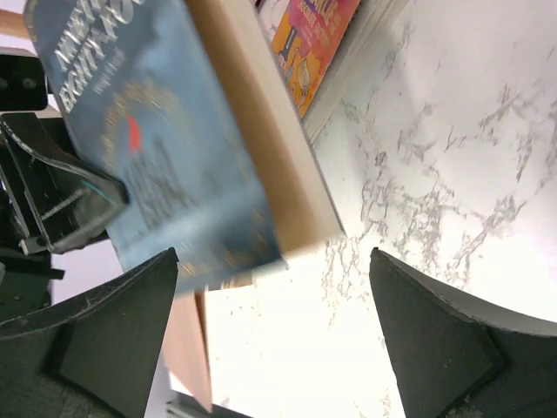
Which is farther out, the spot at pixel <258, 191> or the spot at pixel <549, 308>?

Probably the spot at pixel <549, 308>.

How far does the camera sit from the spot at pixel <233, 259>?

Approximately 14.9 cm.

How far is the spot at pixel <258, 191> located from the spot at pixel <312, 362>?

About 27.4 cm, straight-line.

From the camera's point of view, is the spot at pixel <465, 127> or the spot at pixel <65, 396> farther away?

The farther one is the spot at pixel <465, 127>.

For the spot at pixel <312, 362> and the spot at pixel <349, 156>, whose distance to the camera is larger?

The farther one is the spot at pixel <312, 362>.

